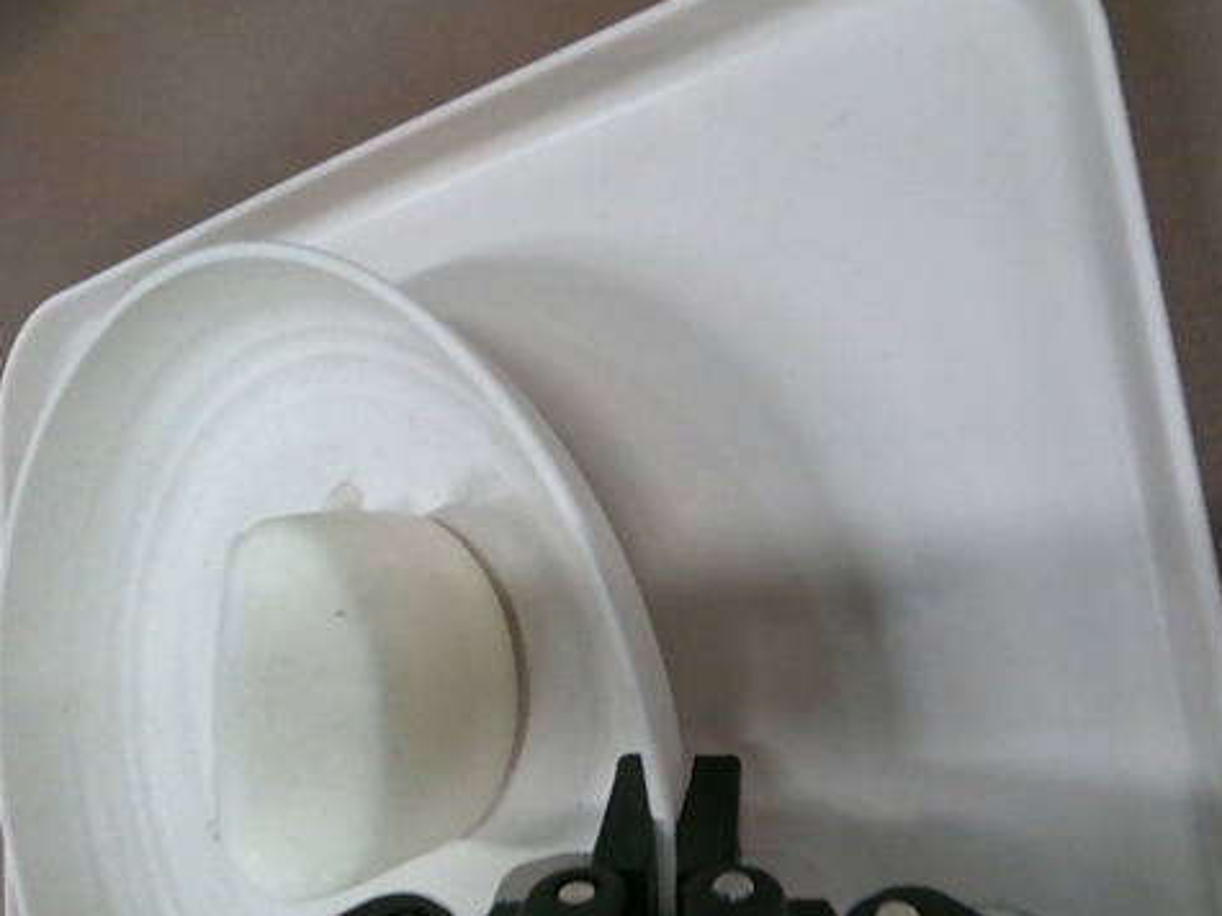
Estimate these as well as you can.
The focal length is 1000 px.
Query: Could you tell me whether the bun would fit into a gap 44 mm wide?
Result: No
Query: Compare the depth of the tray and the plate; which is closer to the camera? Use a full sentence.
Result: Looking at the tray and the plate, what sits nearer the lens is the tray.
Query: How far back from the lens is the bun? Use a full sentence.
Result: The camera sees the bun at a depth of 167 mm.
